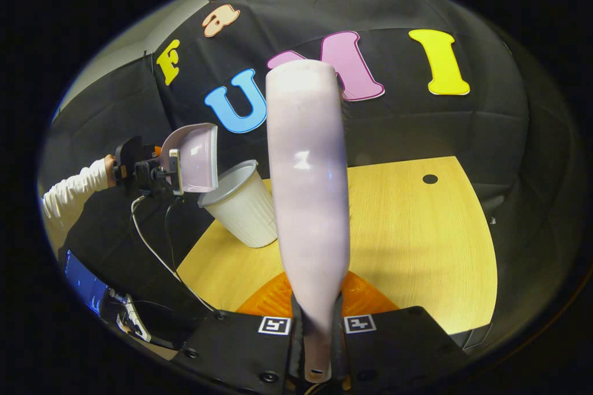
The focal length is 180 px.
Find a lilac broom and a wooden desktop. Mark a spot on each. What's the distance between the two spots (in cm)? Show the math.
Lilac broom: at (307, 187), depth ≈ 8.5 cm
Wooden desktop: at (413, 239), depth ≈ 38.5 cm
Offset in the image plane ≈ 28.4 cm
Depth offset = 38.5 - 8.5 = 30.0 cm
Straight-line distance = sqrt(offset in the image plane^2 + depth offset^2) = sqrt(28.4^2 + 30.0^2) = 41.3 cm
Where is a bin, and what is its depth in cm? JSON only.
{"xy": [240, 208], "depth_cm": 48.0}
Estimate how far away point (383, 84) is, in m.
0.475
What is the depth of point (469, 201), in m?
0.375
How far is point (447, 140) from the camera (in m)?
0.524
